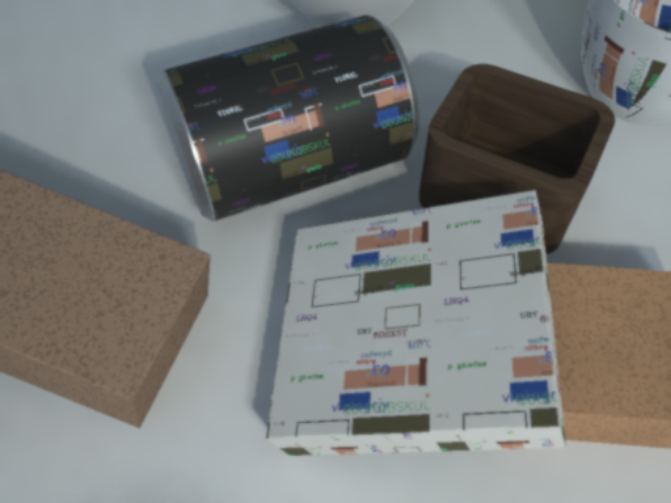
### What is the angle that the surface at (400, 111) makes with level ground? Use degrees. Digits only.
63

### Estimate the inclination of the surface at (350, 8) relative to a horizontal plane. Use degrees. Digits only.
67

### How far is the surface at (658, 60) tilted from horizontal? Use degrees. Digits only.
88

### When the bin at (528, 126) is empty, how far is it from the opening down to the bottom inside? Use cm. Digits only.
4.4

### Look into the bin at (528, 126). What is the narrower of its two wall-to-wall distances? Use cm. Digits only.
4.9

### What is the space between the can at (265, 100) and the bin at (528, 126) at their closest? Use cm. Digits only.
0.6

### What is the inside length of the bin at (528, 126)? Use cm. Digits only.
6.3

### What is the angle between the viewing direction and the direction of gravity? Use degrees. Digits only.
34

